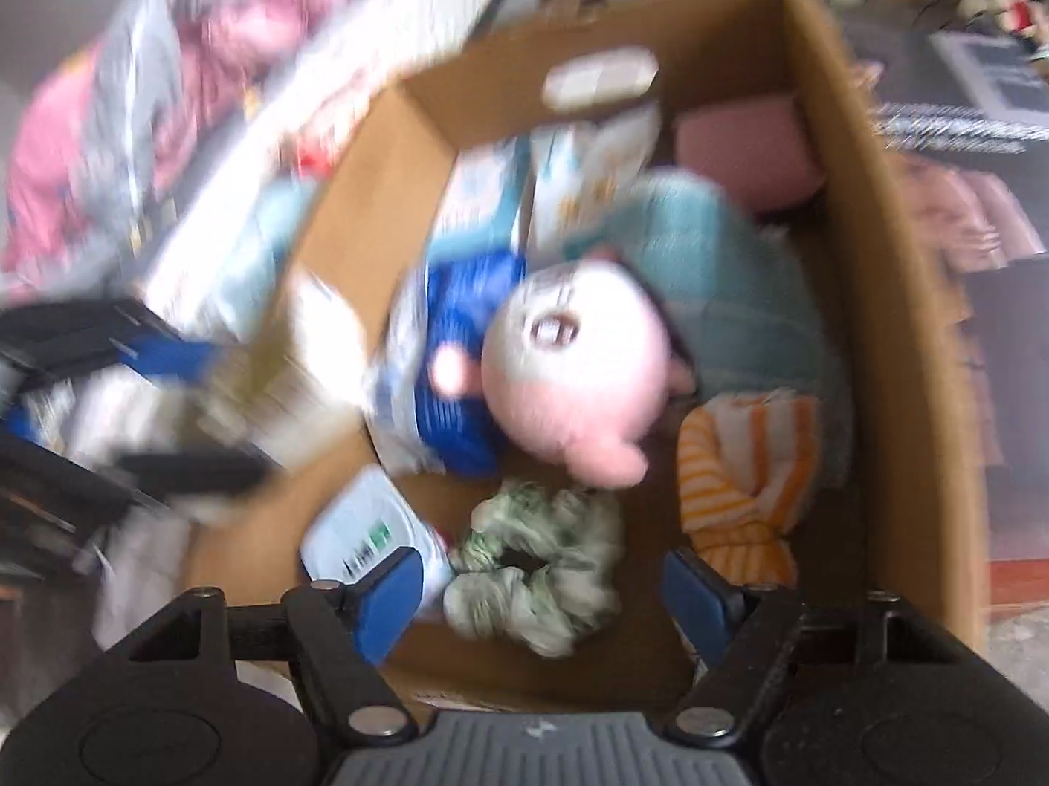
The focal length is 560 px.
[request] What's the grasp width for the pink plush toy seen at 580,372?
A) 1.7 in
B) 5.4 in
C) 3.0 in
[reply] C
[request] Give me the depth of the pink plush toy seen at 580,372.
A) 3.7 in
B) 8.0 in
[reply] B
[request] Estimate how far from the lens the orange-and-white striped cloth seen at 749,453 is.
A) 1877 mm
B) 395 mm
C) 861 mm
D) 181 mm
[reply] D
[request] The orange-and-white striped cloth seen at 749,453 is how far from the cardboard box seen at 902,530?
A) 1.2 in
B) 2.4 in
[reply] B
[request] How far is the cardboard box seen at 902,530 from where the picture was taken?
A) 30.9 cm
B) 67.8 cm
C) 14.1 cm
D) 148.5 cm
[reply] C
